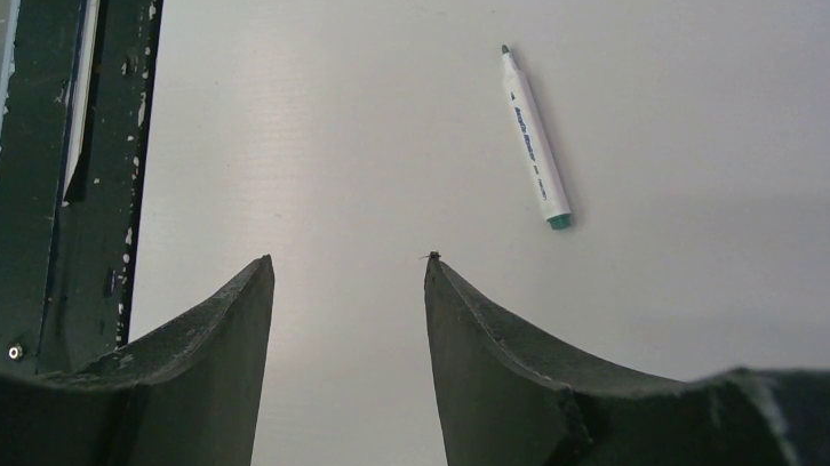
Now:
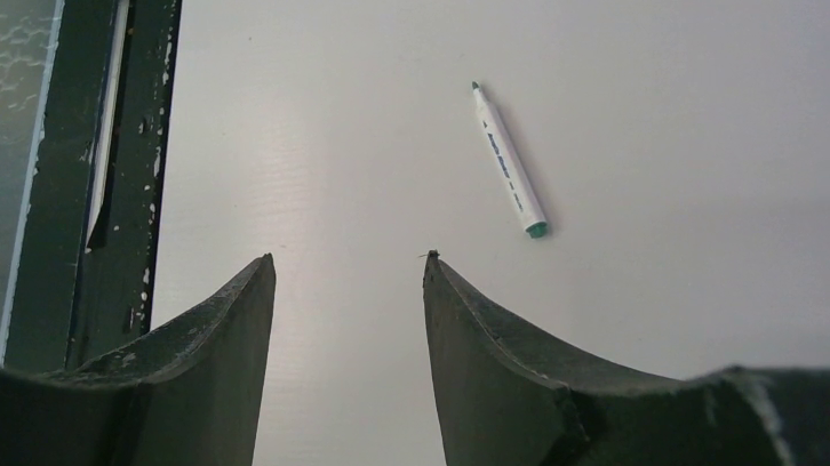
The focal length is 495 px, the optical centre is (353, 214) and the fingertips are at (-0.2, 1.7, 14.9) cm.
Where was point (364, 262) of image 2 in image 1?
[365, 240]
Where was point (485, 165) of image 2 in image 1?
[509, 142]
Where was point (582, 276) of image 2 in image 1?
[603, 275]
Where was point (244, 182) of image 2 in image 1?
[238, 139]
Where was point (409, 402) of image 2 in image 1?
[405, 392]
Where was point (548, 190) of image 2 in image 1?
[575, 178]
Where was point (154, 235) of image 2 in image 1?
[138, 192]
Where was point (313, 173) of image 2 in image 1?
[315, 135]
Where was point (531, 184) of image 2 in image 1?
[557, 170]
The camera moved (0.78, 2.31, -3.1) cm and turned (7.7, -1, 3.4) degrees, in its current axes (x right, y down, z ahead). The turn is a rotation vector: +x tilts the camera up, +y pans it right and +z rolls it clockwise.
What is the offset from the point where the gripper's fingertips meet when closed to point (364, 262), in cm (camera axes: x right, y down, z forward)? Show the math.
Match in image 1: (365, 240)
Lens distortion: small
With the camera's turn undone = (365, 240) rotated by (-7.7, 1, -3.4) degrees = (377, 307)
Parallax in y = 307 - 262 = 45 px
Pixels from centre = 307 - 214 = 93 px
Depth = (focal length × move down - pixels from centre × move ahead) / parallax = (495 × 2.31 - 93 × (-3.1)) / 45 = (1143.45 - (-288.3)) / 45 = 1431.75 / 45 = 31.8 cm
Right of the camera = (x - centre x) × depth / focal length = (364 - 353) × 31.8 / 495 = 0.7 cm
Down from the camera = (y - centre y) × depth / focal length = (262 - 214) × 31.8 / 495 = 3.1 cm
Offset = (right, down, depth) - fingertips = (0.7, 3.1, 31.8) - (-0.2, 1.7, 14.9) = (0.9, 1.4, 16.9) cm
Between the fingers? no
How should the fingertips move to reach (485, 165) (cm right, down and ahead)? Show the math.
Match in image 1: (509, 142)
Lens distortion: small
With the camera's turn undone = (509, 142) rotated by (-7.7, 1, -3.4) degrees = (514, 199)
Parallax in y = 199 - 165 = 34 px
Pixels from centre = 199 - 214 = -15 px
Depth = (focal length × move down - pixels from centre × move ahead) / parallax = (495 × 2.31 - (-15) × (-3.1)) / 34 = (1143.45 - 46.5) / 34 = 1096.95 / 34 = 32.3 cm
Right of the camera = (x - centre x) × depth / focal length = (485 - 353) × 32.3 / 495 = 8.6 cm
Down from the camera = (y - centre y) × depth / focal length = (165 - 214) × 32.3 / 495 = -3.2 cm
Offset = (right, down, depth) - fingertips = (8.6, -3.2, 32.3) - (-0.2, 1.7, 14.9) = (8.8, -4.9, 17.4) cm
Between the fingers? no
